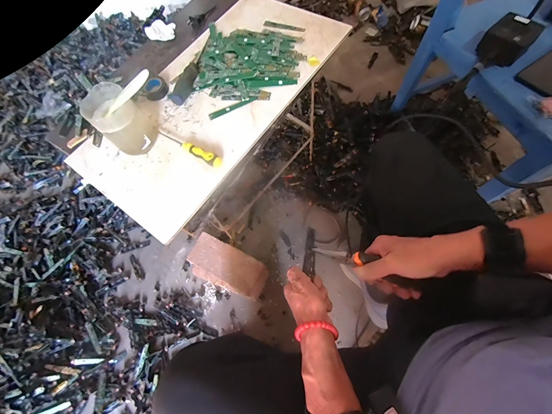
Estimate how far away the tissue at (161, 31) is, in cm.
64.3
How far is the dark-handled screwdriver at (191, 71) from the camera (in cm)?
55.8
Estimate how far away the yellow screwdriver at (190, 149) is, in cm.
48.5
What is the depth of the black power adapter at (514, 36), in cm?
51.5
